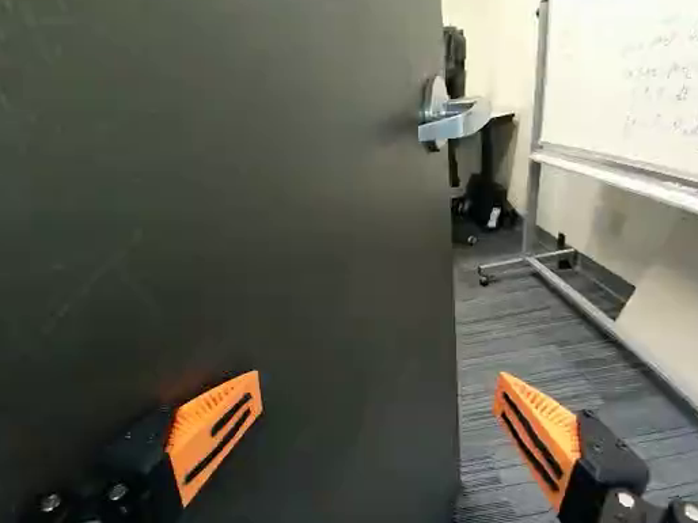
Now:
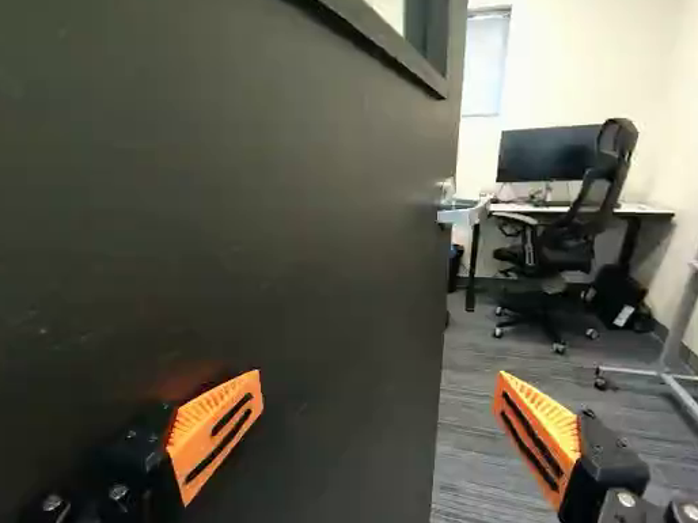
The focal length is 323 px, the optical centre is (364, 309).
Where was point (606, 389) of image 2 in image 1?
[488, 283]
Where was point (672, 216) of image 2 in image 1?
[513, 116]
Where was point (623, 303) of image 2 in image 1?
[492, 206]
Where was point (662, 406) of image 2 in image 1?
[531, 284]
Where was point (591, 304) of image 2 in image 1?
[468, 214]
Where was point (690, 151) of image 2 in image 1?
[515, 50]
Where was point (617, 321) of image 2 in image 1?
[489, 223]
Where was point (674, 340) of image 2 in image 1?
[529, 224]
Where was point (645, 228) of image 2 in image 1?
[495, 133]
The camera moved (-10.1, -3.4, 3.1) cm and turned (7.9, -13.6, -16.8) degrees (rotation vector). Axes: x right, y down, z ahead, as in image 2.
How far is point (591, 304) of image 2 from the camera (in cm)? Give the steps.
Same point in image 1: (468, 214)
Lens distortion: small
Corrected for the turn = (468, 214) rotated by (-7.9, 13.6, 16.8) degrees = (576, 301)
Shift in x = 576 - 591 = -15 px
Pixels from centre = 576 - 364 = 212 px
Depth = (focal length · move right - pixels from centre · move ahead) / shift = (323 · (-10.1) - 212 · 3.1) / (-15) = (-3262.3 - 657.2) / (-15) = -3919.5 / (-15) = 261.3 cm
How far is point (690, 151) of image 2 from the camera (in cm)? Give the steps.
Same point in image 1: (515, 50)
Lens distortion: too large to triangulate
Depth ≈ 191.8 cm
